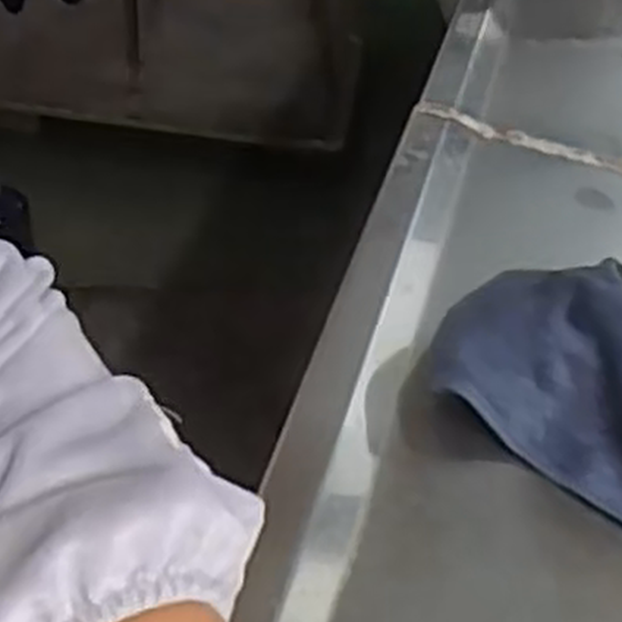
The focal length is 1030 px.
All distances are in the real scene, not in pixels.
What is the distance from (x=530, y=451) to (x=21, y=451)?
244 mm

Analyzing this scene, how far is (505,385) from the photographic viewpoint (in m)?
0.476

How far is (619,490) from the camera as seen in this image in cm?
46.3

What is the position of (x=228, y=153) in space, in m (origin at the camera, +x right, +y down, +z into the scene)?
(-0.132, -0.255, 1.666)

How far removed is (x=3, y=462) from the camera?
0.307 m

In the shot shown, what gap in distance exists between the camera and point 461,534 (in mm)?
452

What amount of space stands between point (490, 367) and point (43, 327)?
219 millimetres

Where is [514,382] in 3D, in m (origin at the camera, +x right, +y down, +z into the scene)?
(0.094, 0.033, 0.477)

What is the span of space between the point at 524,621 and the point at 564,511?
6.0 centimetres

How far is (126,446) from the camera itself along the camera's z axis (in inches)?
12.43

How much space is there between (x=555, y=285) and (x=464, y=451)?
0.091 m

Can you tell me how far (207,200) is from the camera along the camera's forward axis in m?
1.660

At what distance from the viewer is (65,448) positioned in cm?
31.1

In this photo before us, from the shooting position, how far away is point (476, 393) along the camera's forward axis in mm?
474

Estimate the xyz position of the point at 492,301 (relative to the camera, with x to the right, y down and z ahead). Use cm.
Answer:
(8.9, -0.5, 50.0)

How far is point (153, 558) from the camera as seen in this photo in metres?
0.293
